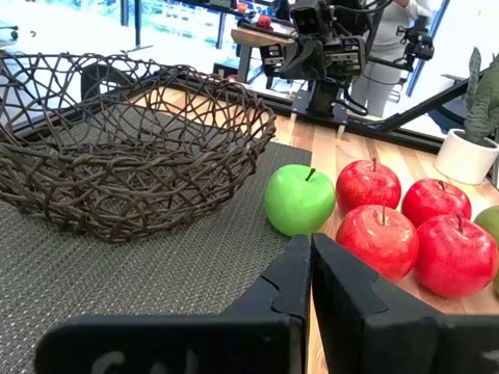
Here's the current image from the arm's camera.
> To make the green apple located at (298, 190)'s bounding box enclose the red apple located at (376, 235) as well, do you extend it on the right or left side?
right
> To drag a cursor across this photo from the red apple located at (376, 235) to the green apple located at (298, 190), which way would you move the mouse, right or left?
left
